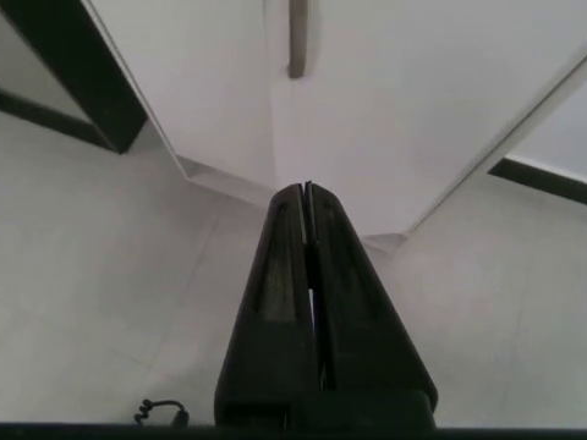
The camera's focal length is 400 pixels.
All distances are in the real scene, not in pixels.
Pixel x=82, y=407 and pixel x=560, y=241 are 120 centimetres apart.
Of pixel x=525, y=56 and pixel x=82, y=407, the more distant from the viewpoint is pixel x=82, y=407.
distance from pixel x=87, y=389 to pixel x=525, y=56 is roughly 102 centimetres
